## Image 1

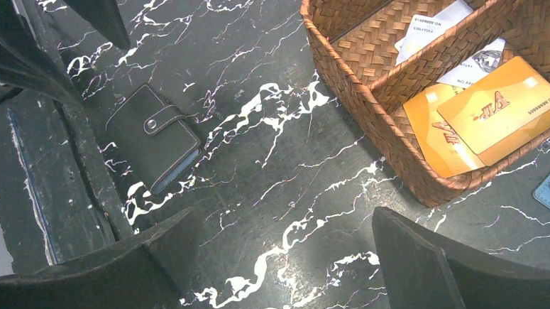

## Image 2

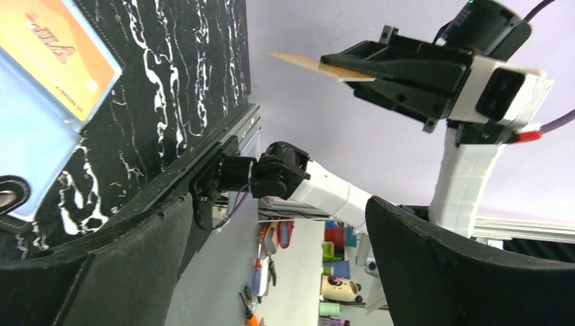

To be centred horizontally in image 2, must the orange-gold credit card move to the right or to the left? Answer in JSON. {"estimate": "right"}
